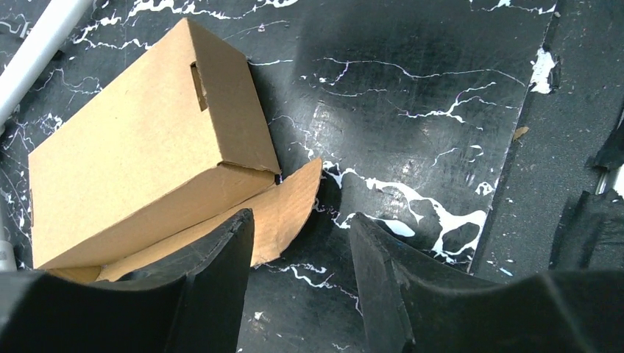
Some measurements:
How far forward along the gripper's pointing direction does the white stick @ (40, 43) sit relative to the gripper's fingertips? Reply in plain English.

Roughly 236 millimetres.

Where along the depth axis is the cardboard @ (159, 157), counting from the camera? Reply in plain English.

It's about 171 millimetres away.

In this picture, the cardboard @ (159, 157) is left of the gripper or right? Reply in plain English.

Left, no doubt.

